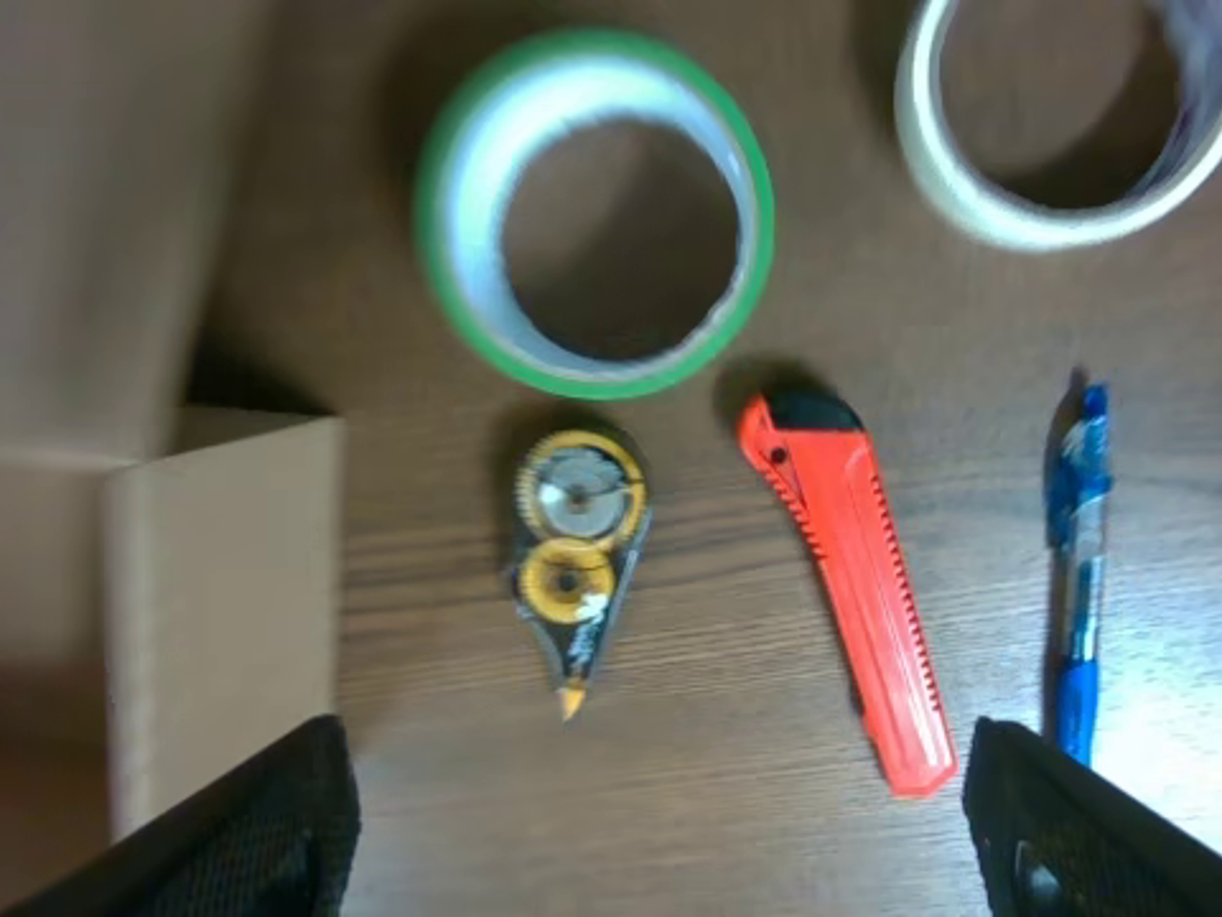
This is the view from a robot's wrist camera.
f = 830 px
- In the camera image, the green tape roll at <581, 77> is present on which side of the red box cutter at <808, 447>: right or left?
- left
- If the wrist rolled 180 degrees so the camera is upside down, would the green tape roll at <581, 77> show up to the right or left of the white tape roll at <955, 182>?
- right
